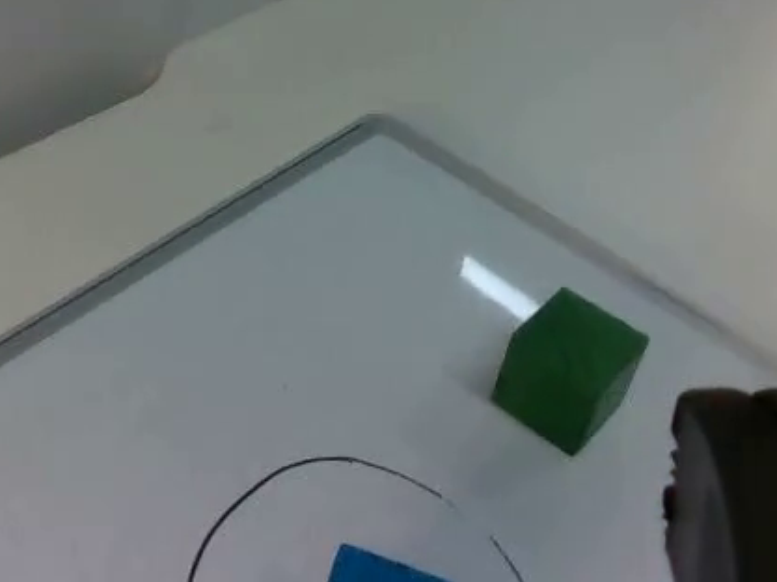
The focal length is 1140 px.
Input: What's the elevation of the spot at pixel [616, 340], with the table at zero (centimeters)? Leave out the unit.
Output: 5
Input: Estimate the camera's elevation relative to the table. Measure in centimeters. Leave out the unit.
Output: 46
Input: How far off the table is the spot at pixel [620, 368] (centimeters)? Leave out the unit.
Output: 5
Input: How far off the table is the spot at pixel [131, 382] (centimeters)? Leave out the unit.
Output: 0
